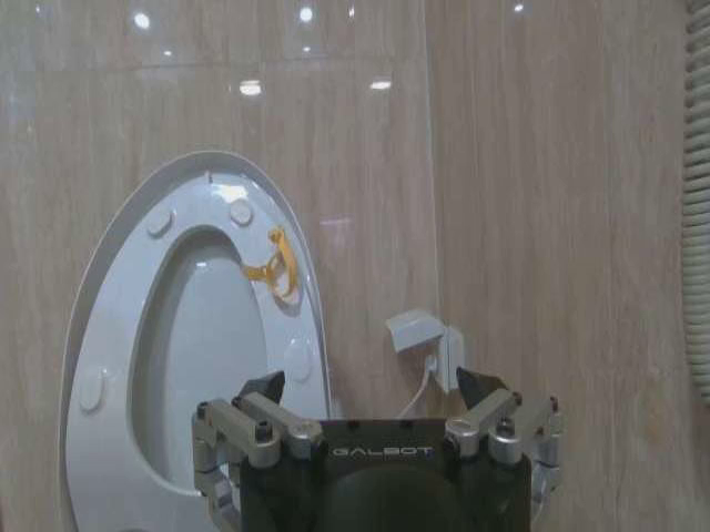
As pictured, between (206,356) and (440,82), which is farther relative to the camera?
(440,82)

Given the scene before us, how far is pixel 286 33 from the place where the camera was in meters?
0.847

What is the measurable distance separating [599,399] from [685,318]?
12.2 centimetres

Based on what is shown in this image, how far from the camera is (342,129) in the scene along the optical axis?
869 mm

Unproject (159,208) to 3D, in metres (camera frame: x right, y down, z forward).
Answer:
(-0.327, -0.074, 0.582)

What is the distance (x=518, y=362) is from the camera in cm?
54.9

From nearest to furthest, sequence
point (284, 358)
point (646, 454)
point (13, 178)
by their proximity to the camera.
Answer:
point (646, 454), point (284, 358), point (13, 178)

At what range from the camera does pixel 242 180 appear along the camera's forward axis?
0.613 metres

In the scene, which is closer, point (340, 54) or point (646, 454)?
point (646, 454)

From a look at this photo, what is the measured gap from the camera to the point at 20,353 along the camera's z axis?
792mm

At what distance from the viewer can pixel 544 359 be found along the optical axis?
1.590ft

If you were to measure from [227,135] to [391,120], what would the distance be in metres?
0.386

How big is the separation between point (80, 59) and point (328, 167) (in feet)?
1.899

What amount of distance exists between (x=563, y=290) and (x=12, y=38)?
113.8 cm

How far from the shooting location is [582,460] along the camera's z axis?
0.420m

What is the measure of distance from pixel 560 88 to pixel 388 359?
58.9 cm

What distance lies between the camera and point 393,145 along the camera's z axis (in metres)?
0.884

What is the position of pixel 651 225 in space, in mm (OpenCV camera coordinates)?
(259, -29, 322)

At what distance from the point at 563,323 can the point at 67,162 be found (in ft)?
3.281

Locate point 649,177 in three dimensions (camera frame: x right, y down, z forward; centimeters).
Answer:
(25.7, -6.1, 32.2)

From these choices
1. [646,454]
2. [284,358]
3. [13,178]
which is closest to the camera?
[646,454]

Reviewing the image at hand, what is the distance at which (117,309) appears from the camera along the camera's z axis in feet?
1.762

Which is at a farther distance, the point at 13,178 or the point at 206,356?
the point at 13,178
